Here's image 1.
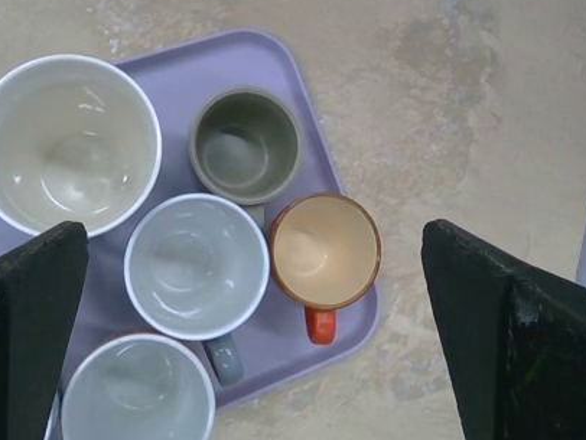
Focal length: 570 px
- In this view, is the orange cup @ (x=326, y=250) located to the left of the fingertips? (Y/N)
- N
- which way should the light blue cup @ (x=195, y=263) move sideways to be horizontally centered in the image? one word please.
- right
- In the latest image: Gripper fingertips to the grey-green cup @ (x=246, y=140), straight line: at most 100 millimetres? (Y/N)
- N
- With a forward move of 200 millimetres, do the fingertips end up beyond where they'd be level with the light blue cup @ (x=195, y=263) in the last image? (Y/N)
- Y
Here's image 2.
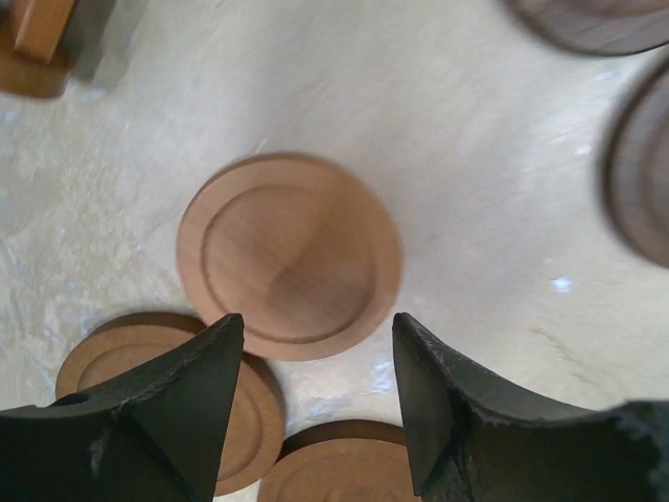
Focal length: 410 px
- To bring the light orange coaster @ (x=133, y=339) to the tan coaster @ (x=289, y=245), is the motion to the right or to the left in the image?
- right
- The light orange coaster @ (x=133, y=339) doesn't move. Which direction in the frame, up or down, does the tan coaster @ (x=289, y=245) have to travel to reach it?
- down
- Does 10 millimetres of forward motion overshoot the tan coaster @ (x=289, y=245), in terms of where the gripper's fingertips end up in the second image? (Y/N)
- N
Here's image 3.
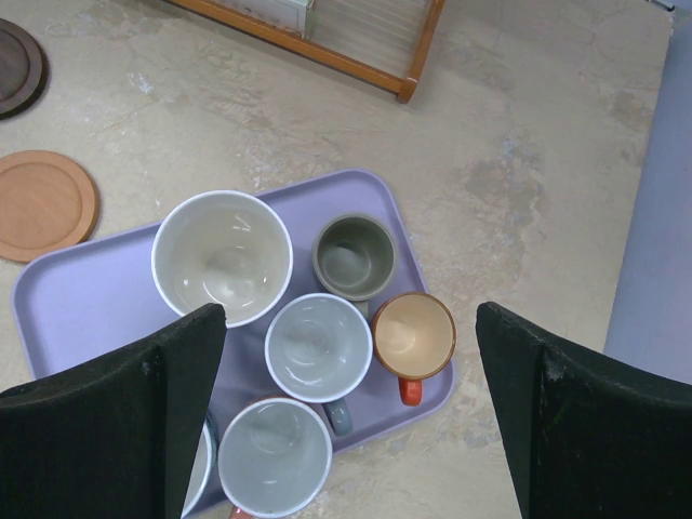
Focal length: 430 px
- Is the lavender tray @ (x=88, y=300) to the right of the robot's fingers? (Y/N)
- N
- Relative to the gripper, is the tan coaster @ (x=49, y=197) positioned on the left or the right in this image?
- left
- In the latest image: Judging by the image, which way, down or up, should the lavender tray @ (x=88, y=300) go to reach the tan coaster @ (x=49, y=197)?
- up
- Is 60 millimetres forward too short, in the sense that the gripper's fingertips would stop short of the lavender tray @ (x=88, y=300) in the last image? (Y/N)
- Y
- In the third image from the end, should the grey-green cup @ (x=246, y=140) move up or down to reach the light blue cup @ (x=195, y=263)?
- down
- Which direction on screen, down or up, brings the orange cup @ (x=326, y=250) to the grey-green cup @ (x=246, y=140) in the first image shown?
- up
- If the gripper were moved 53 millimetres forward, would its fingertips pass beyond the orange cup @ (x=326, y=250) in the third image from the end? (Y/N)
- N
